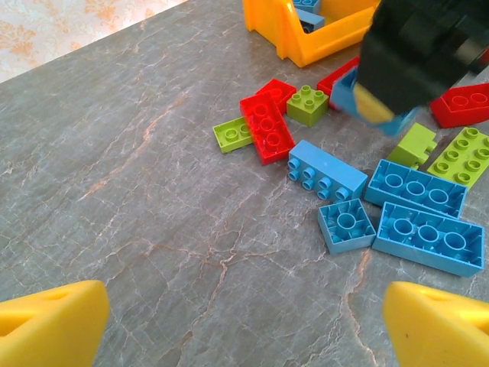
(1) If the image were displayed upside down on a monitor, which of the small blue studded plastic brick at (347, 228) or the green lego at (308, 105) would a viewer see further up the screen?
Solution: The small blue studded plastic brick
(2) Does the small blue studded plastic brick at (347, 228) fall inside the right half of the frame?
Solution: Yes
